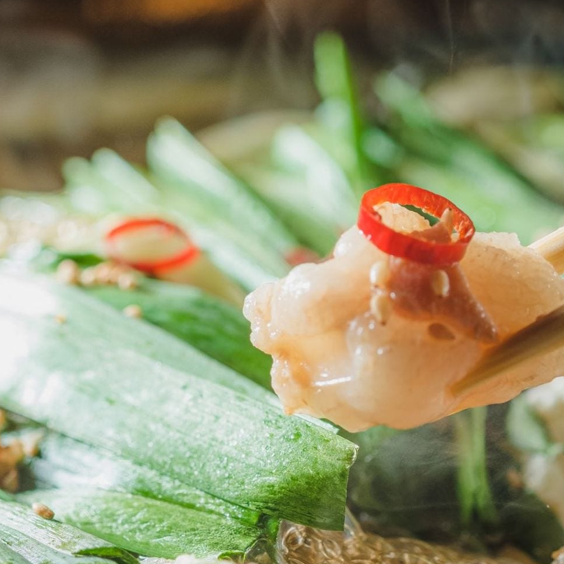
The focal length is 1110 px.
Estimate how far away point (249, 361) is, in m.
0.151
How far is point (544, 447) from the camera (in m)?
0.150
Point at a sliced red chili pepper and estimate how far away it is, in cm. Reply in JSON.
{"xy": [413, 241], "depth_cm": 10.7}
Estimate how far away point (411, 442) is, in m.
0.139
